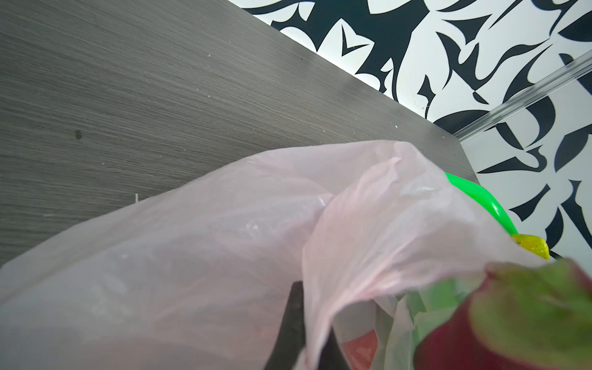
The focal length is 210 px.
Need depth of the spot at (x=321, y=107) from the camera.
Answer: About 392 mm.
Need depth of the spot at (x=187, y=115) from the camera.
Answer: About 241 mm.
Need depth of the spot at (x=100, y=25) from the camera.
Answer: About 234 mm.
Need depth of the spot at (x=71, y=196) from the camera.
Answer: About 161 mm.
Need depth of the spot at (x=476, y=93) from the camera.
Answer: About 655 mm.
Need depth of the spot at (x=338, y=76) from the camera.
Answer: About 479 mm.
